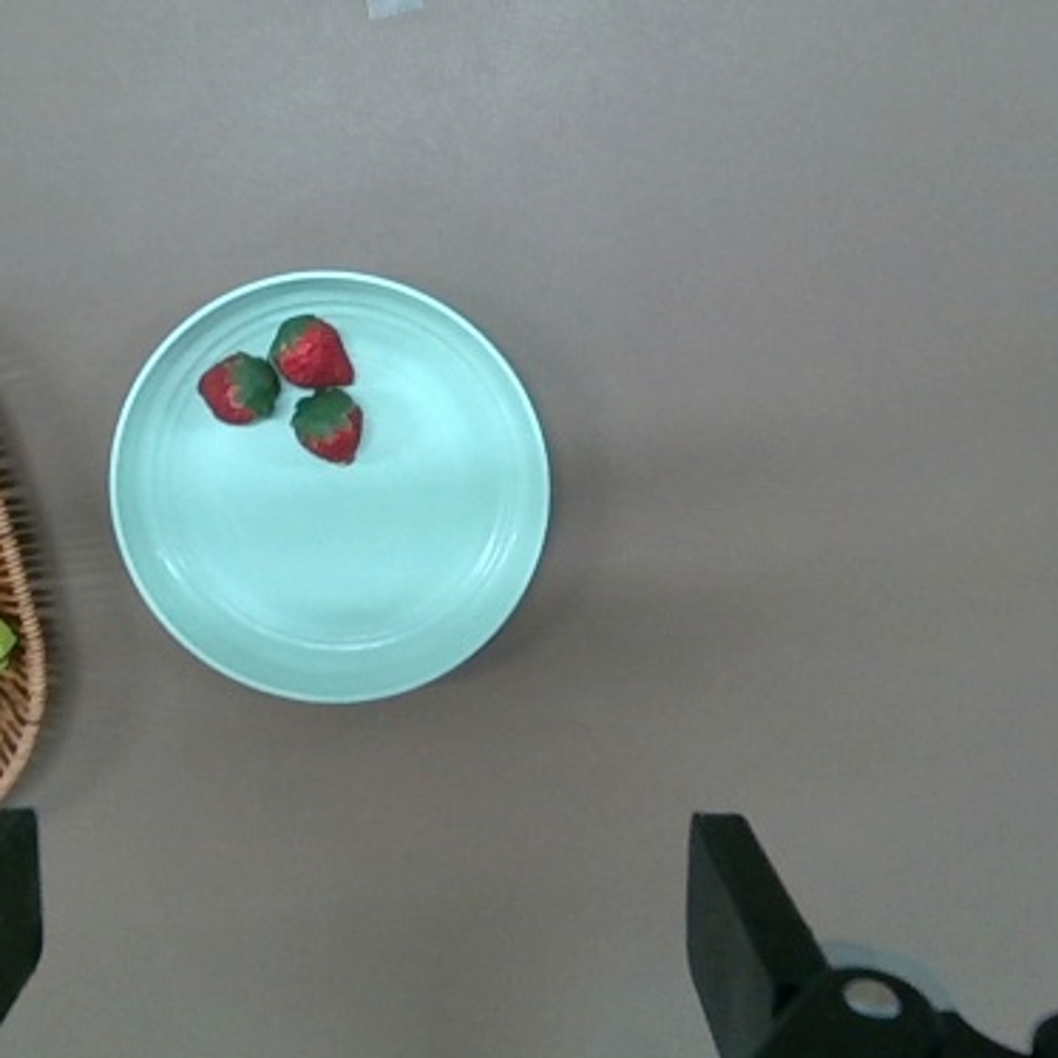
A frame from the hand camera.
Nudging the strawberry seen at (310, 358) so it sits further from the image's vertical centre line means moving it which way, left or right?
Left
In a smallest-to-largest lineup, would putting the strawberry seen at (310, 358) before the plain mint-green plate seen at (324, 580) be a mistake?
No
